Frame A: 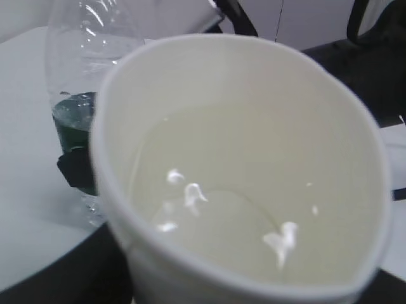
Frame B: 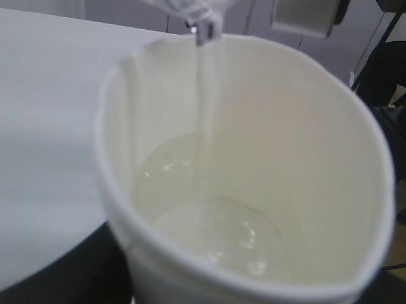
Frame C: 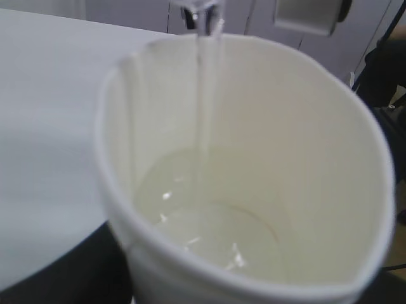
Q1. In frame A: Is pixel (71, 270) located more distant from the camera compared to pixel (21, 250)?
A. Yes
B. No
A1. B.

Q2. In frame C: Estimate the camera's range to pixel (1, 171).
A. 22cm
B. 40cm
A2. A.

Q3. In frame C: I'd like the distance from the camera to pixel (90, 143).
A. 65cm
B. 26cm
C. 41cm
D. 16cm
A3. B.

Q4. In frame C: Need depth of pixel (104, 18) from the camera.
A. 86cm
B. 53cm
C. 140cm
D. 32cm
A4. C.

